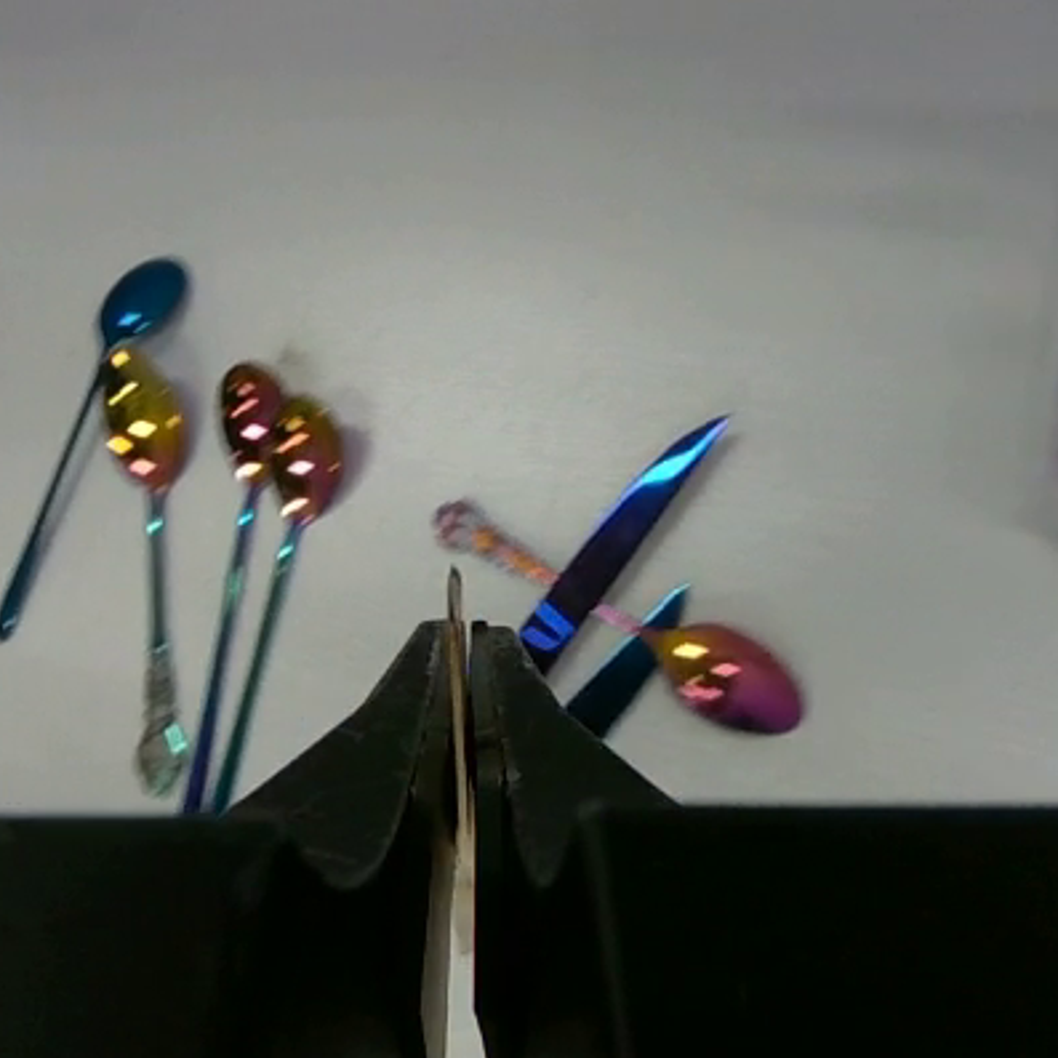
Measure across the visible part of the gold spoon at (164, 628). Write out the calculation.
True size ≈ 19.1 cm
Edge pixels: (139, 356), (178, 778)
Size in the image = √((178 − 139)² + (778 − 356)²) = 424 px
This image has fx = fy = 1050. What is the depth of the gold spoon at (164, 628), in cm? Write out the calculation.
Distance = focal length × true size ÷ size in the image = 1050 × 19.1 ÷ 424 = 47.3 cm
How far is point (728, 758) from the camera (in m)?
0.378
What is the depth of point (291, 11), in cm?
52.9
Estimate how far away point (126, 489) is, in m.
0.505
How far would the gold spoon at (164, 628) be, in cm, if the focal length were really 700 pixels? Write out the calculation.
Distance = focal length × true size ÷ size in the image = 700 × 19.1 ÷ 424 = 31.5 cm
